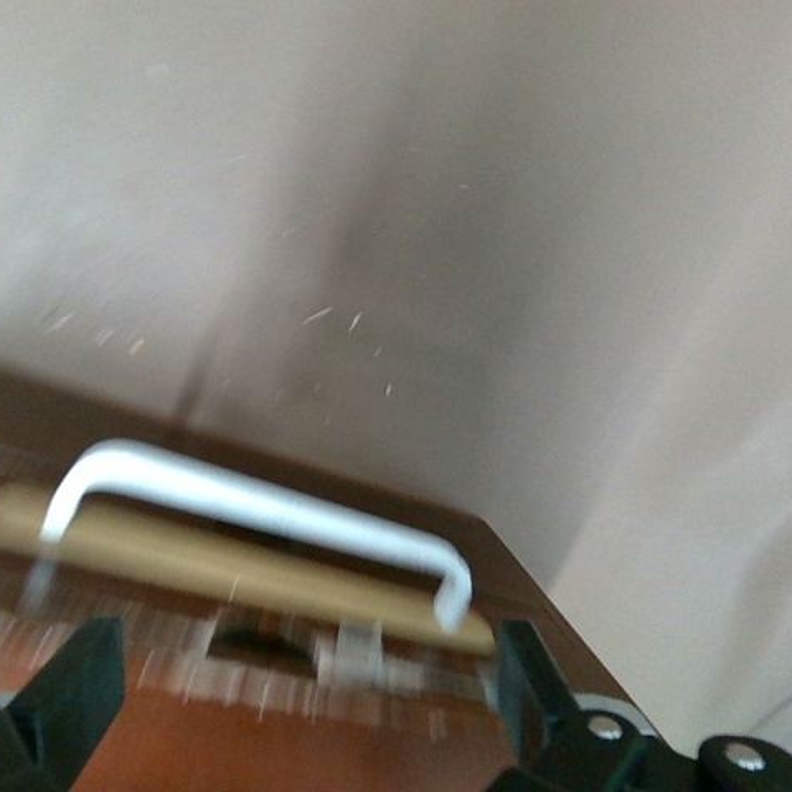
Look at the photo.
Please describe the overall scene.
A white, curved bar resembling a handle appears in front of a tan rod-like object and brown surfaces in the lower part of the view. A plain, pale grey surface fills most of the upper area, and dark gripper parts are visible at the bottom edge. Much of the image is blurred.
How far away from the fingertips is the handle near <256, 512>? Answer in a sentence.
Distance from the claw tips to the handle near <256, 512> is estimated at 8.3 cm.
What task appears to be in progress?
Possibly reaching for or pulling a white handle
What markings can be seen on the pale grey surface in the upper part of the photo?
The surface shows small, light-coloured flecks and streaks, along with darker blurry shading.
